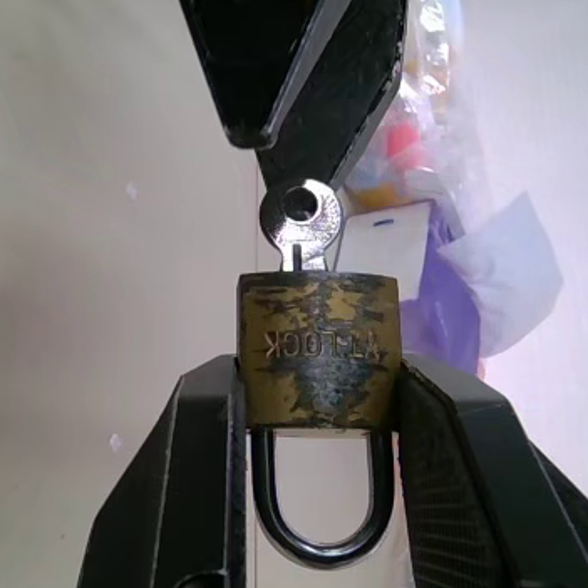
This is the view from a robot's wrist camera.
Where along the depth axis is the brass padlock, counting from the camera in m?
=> 0.094
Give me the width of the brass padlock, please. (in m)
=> 0.023
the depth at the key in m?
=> 0.106
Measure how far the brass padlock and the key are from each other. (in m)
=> 0.024
